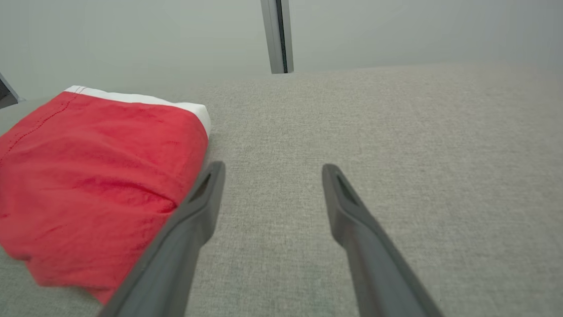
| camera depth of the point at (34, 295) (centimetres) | 15.6 |
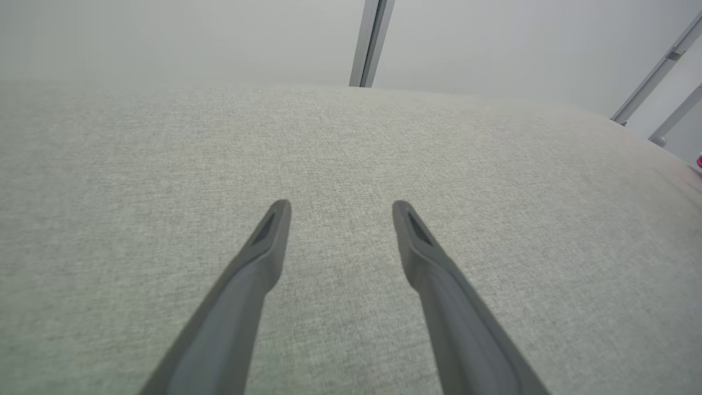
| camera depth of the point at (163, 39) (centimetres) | 47.2 |
